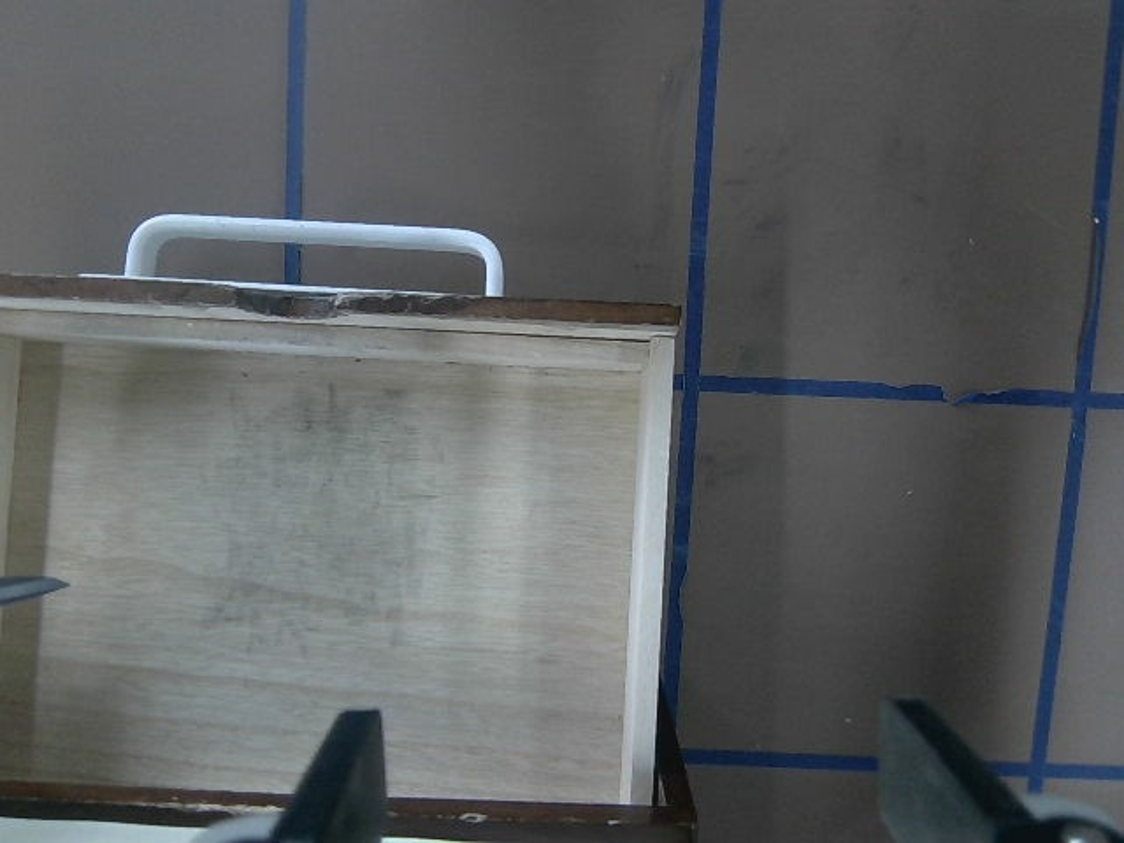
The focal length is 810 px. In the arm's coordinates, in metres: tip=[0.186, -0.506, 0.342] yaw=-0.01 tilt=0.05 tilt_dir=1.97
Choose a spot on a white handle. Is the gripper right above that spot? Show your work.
White handle: at (153, 232)
Spot straight below the gripper: (602, 523)
Offset right in the image ≈ -0.193 m
Offset up in the image ≈ 0.134 m
Image right, in the arm's axes = (cos(yaw), sin(yaw)) = (cos(-0.01), sin(-0.01)) = (1.000, -0.010)
Image up, in the arm's axes = (-sin(yaw), cos(yaw)) = (0.010, 1.000)
Move = offset right × image right + offset up × image up = -0.193 × (1.000, -0.010) + 0.134 × (0.010, 1.000) = (-0.192, 0.136) m
New position = tip + move = (0.186, -0.506) + (-0.192, 0.136) = (-0.006, -0.370) m
Length of the move = √((-0.192)² + 0.136²) = 0.235 m
Lined up (within 0.02 m)? 0.235 ≥ 0.02, so no
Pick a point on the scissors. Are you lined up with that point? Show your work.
Scissors: at (18, 589)
Spot straight below the gripper: (602, 523)
Offset right in the image ≈ -0.268 m
Offset up in the image ≈ -0.024 m
Image right, in the arm's axes = (cos(yaw), sin(yaw)) = (cos(-0.01), sin(-0.01)) = (1.000, -0.010)
Image up, in the arm's axes = (-sin(yaw), cos(yaw)) = (0.010, 1.000)
Move = offset right × image right + offset up × image up = -0.268 × (1.000, -0.010) + (-0.024) × (0.010, 1.000) = (-0.268, -0.021) m
New position = tip + move = (0.186, -0.506) + (-0.268, -0.021) = (-0.082, -0.527) m
Length of the move = √((-0.268)² + (-0.021)²) = 0.269 m
Lined up (within 0.02 m)? 0.269 ≥ 0.02, so no
